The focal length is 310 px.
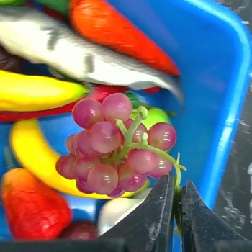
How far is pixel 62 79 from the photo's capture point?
11.91 inches

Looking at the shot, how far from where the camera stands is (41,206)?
12.07 inches

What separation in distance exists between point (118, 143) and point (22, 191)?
184 millimetres

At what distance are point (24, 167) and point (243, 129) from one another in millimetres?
281

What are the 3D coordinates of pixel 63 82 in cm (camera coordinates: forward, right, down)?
(29.3, -5.3, -3.8)

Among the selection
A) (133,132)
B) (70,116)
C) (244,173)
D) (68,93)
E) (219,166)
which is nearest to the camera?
(133,132)

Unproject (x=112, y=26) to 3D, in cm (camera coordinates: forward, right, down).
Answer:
(29.5, -1.1, -9.1)

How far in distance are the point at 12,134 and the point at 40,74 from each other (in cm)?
6.7

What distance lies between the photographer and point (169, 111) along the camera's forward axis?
1.193 ft

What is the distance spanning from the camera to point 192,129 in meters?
0.316

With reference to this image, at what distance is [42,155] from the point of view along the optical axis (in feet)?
1.059

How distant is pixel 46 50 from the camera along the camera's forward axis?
28.0 cm

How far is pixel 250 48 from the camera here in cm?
27.9

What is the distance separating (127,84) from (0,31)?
0.376ft

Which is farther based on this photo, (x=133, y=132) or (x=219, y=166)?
(x=219, y=166)

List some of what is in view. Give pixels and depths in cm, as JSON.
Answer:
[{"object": "purple grapes", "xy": [116, 146], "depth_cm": 15.9}, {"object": "red strawberry", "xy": [33, 207], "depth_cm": 30.5}]

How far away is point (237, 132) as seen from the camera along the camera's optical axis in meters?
0.417

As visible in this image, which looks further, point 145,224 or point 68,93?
point 68,93
